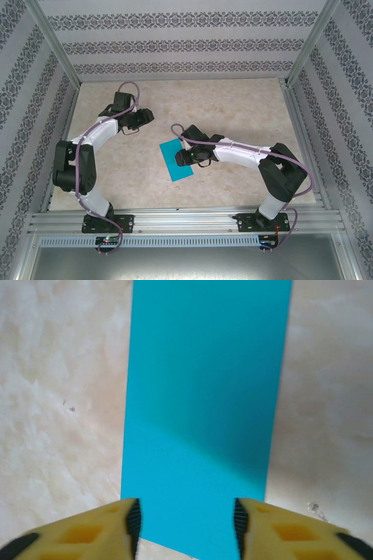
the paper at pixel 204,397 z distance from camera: 14.1 cm.
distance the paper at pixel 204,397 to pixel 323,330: 7.2 cm.
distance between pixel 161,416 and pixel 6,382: 15.8 cm.
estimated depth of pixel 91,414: 17.3 cm.
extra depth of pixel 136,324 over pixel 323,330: 3.7 cm.
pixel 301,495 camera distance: 12.6 cm.
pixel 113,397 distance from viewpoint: 16.5 cm.
